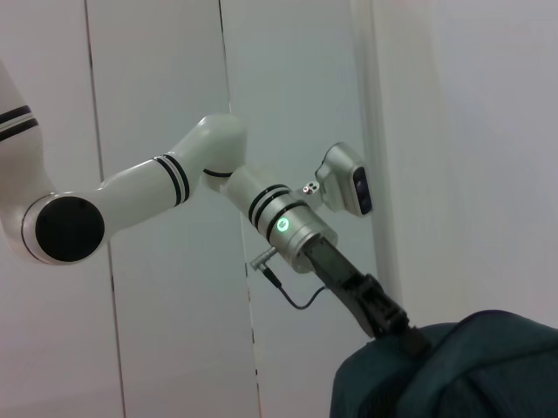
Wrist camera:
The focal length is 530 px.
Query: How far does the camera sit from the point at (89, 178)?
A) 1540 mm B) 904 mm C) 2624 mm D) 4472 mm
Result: A
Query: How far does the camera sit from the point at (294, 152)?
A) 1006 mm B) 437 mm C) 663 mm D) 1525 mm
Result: D
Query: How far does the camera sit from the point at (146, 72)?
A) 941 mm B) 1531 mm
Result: B
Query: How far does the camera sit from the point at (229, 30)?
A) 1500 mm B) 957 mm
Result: A
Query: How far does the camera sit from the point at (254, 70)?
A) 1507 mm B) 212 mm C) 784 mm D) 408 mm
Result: A
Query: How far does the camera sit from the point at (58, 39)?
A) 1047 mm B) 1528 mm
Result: B
